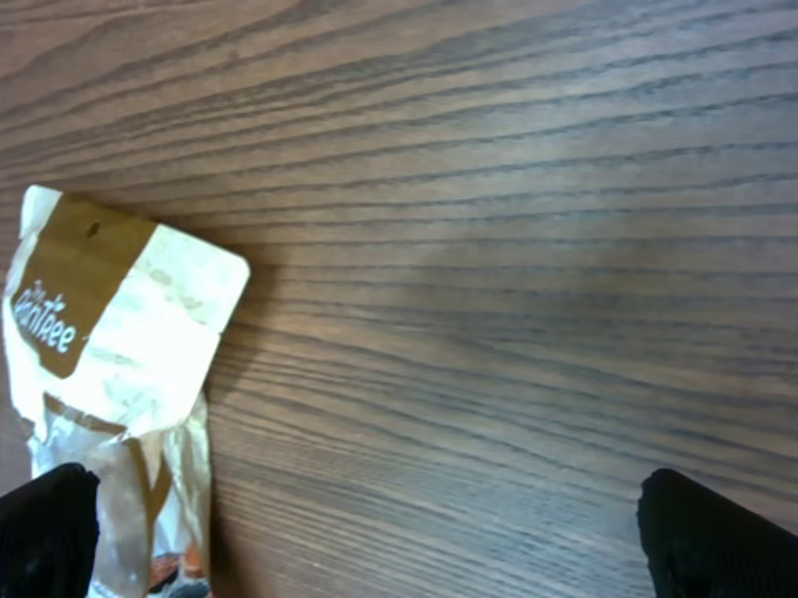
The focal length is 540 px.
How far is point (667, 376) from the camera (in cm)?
17.0
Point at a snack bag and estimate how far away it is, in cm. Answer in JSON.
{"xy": [123, 289], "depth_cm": 19.9}
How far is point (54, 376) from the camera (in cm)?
19.8
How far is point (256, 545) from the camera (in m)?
0.26
